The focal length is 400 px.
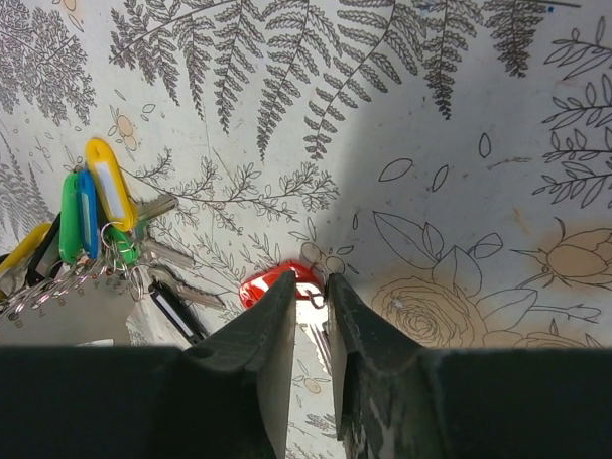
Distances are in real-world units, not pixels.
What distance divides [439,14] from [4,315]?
0.722ft

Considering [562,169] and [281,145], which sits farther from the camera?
[281,145]

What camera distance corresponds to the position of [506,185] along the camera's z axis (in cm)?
10.3

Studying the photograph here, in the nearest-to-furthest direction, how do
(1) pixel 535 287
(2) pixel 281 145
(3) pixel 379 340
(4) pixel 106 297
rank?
(3) pixel 379 340, (1) pixel 535 287, (2) pixel 281 145, (4) pixel 106 297

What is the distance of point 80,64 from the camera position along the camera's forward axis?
17.7 cm

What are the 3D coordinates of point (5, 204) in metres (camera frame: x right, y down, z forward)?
(-0.228, -0.019, 0.301)

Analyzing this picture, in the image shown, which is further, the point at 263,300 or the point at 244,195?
the point at 244,195

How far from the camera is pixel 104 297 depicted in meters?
0.228

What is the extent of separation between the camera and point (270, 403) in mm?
68

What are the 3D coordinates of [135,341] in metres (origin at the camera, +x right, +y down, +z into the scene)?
(-0.121, 0.080, 0.282)

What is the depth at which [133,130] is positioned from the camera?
17.7 centimetres

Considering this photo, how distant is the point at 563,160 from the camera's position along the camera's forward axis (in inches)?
3.66

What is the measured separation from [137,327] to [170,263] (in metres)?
0.088

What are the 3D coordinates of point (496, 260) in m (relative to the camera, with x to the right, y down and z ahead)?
(0.055, 0.009, 0.113)

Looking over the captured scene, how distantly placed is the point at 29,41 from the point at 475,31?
0.668 ft

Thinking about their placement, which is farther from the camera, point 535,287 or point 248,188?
point 248,188

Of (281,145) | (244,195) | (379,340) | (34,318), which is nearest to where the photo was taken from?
(379,340)

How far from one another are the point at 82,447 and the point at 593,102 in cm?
10.7

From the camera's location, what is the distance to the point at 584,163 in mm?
91

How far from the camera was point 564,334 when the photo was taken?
112mm

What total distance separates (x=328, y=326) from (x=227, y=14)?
0.119 m

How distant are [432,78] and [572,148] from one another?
38mm

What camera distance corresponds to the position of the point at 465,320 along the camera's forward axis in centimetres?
12.8
